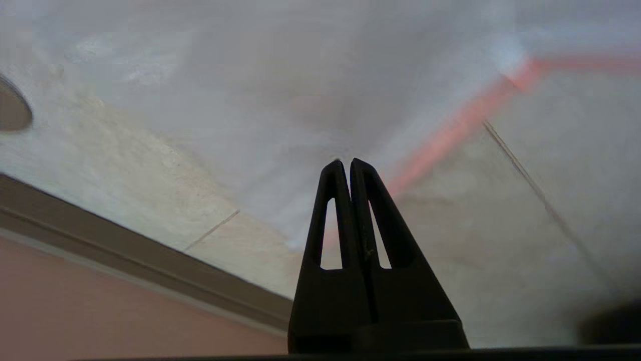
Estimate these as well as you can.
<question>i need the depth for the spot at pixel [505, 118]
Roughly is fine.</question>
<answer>Looks like 217 mm.</answer>
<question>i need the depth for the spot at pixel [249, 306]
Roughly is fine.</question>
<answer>Looks like 378 mm.</answer>
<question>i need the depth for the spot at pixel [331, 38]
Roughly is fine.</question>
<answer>Looks like 184 mm.</answer>
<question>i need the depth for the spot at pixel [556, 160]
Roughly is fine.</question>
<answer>Looks like 243 mm.</answer>
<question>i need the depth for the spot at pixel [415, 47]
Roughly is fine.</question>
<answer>Looks like 184 mm.</answer>
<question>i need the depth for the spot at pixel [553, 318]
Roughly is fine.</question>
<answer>Looks like 413 mm.</answer>
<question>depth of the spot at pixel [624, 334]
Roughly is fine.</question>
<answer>It's roughly 389 mm from the lens.</answer>
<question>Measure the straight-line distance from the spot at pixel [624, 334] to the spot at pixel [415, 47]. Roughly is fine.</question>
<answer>455 mm</answer>
